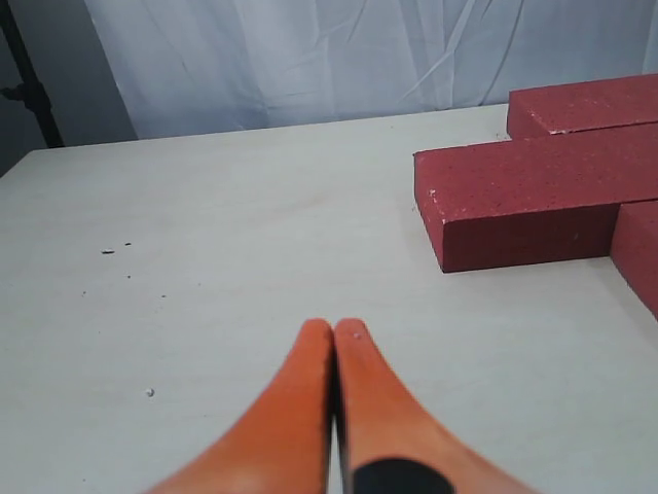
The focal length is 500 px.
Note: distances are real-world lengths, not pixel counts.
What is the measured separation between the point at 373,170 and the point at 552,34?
0.32 meters

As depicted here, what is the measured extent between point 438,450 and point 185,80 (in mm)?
677

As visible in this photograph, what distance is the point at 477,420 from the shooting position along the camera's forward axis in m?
0.29

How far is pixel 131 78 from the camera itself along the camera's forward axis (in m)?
0.67

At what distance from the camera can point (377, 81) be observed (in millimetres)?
678

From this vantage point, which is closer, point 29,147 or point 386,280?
point 386,280

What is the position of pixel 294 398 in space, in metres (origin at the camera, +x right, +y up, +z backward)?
(-0.005, -0.028, -0.082)

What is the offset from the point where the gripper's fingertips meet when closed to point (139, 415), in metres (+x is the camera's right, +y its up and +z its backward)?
(-0.117, -0.085, -0.193)

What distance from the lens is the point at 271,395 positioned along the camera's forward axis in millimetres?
83

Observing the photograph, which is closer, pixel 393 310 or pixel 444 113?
pixel 393 310

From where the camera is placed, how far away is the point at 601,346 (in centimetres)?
32.3

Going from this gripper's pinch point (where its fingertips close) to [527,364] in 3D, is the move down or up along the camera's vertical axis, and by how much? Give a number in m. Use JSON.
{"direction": "down", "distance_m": 0.056}

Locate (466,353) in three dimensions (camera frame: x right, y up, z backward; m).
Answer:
(0.090, -0.084, -0.328)

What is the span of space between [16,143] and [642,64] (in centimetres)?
86.7

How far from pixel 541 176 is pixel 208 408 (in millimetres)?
302

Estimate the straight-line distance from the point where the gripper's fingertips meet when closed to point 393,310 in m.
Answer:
0.25

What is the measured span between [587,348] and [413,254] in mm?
144

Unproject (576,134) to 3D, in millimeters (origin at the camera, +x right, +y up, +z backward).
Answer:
(224, 81, -460)

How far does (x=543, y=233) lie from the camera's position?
1.238ft

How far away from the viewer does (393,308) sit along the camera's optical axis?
369 mm

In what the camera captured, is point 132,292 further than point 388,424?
Yes

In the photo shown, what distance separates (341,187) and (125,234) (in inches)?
8.55

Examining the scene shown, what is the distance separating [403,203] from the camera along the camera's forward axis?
1.602 ft

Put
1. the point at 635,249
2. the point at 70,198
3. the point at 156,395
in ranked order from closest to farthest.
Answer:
the point at 156,395 → the point at 635,249 → the point at 70,198

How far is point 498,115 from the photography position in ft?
2.09

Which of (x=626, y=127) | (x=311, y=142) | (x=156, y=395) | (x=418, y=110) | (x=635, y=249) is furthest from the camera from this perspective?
(x=418, y=110)

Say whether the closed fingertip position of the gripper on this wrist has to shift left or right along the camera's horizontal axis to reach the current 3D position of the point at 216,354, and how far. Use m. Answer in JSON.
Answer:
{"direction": "left", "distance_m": 0.078}
